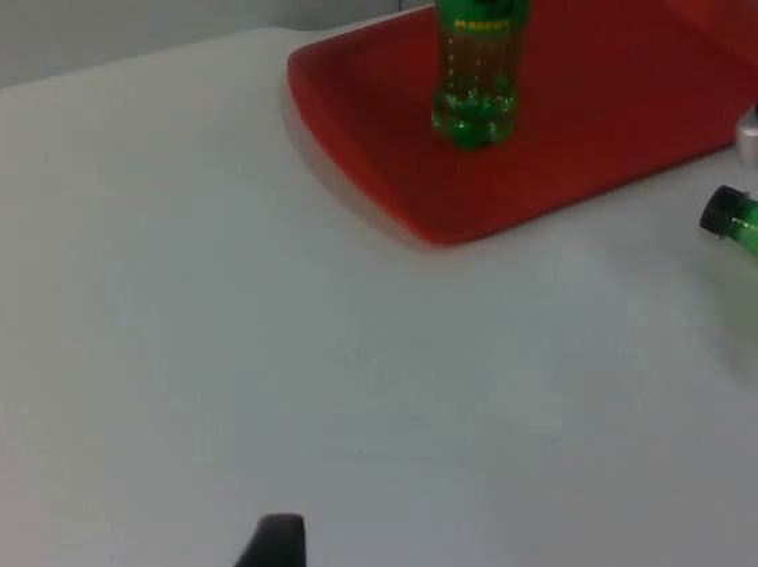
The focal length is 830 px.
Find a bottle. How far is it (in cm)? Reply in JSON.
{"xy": [478, 30], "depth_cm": 53.7}
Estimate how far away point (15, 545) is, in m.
0.437
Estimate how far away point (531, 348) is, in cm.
49.9
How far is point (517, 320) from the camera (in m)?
0.514
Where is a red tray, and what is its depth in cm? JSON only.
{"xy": [629, 91], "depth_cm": 65.1}
